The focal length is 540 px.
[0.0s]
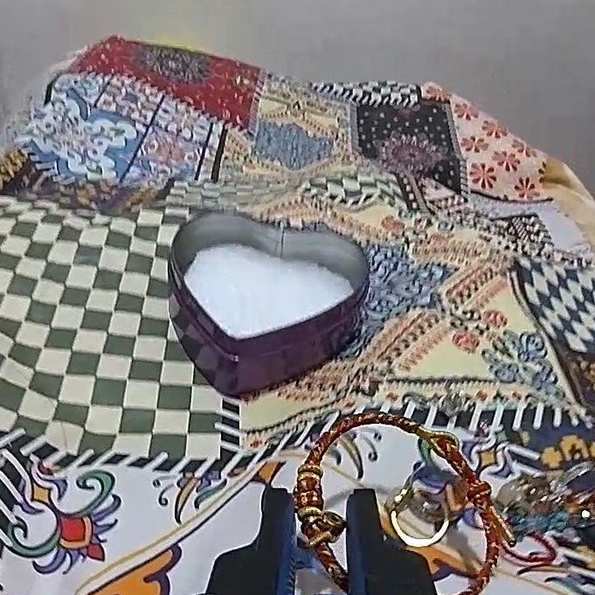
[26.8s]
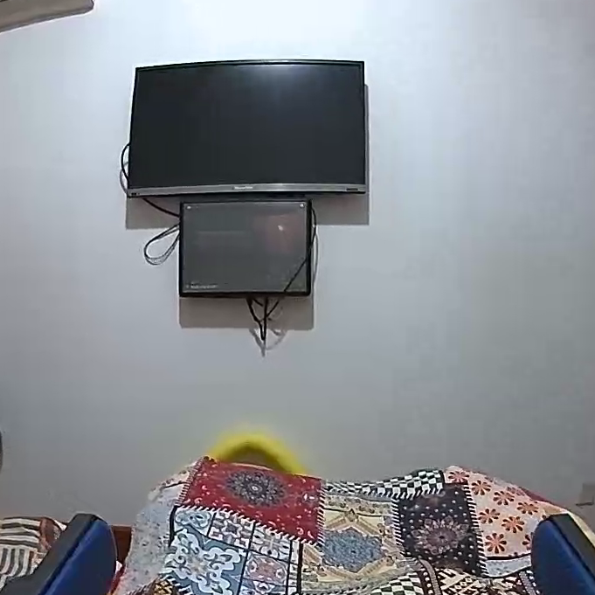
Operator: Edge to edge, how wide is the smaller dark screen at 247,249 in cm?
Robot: about 39.6 centimetres
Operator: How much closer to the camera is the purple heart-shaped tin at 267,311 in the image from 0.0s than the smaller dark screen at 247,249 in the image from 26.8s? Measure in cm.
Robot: 127.6 centimetres
